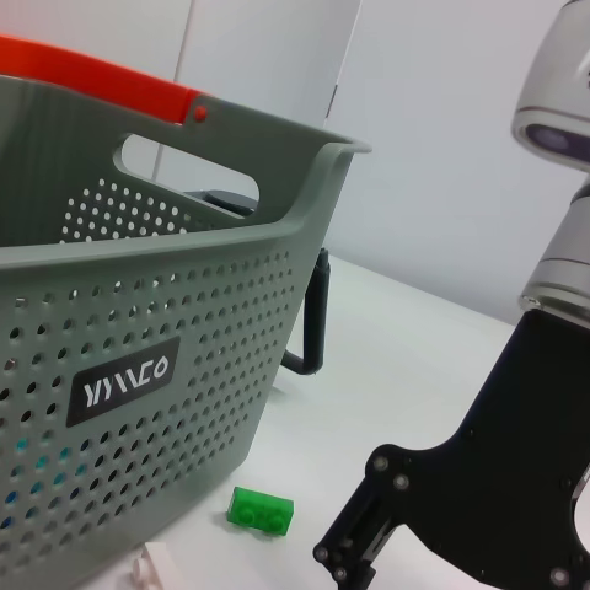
Please work out how wide the green block located at (258,510) is. 17 millimeters
I'd like the real length of the green block located at (258,510), please. 32 millimeters
